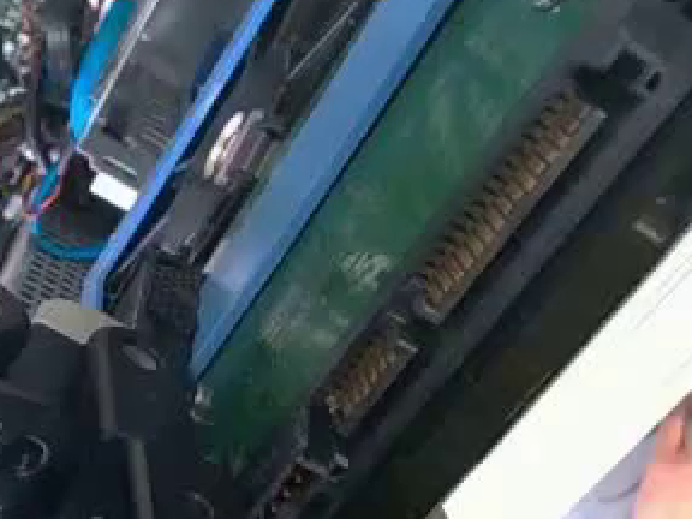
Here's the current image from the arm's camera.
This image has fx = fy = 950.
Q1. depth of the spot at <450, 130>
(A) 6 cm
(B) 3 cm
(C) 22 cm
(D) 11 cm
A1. D

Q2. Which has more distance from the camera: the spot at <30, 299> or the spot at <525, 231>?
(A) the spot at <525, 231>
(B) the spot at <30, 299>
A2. B

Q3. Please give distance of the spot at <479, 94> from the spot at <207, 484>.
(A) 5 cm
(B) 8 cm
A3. A

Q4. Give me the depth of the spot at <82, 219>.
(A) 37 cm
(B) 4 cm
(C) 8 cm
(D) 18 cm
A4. A

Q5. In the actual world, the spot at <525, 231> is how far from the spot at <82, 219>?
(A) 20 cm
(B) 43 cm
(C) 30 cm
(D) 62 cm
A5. C

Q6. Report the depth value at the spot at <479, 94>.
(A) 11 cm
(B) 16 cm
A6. A

